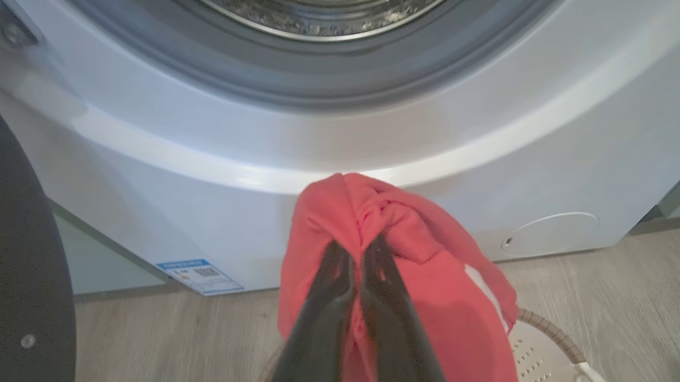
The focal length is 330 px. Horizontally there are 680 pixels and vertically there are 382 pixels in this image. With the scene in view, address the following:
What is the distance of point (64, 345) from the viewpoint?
22.9cm

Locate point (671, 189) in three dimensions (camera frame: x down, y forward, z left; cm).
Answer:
(-0.2, 30.6, -34.5)

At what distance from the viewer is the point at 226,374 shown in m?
0.470

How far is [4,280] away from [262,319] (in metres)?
0.354

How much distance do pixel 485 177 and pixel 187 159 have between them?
0.257 metres

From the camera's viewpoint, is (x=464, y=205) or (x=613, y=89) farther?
(x=464, y=205)

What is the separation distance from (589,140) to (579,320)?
0.278 m

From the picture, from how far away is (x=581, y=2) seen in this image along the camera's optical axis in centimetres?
18.5

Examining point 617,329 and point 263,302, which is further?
point 263,302

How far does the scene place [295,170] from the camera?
0.302 metres

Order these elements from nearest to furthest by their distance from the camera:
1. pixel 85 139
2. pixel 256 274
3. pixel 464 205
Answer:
pixel 85 139
pixel 464 205
pixel 256 274

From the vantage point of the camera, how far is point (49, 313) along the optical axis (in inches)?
8.62

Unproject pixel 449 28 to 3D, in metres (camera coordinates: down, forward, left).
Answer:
(-0.106, 0.211, -0.071)

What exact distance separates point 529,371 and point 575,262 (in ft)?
0.686

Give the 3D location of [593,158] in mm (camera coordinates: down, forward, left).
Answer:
(-29, 267, -221)

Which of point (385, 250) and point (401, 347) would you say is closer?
point (401, 347)

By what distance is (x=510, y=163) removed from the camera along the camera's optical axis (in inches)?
10.76

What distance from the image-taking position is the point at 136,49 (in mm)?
215

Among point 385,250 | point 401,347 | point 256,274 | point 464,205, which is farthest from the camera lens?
point 256,274

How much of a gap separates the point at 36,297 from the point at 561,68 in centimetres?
37.6

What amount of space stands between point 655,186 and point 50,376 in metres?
0.530

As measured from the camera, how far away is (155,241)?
38.0 centimetres

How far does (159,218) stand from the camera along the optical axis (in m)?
0.339
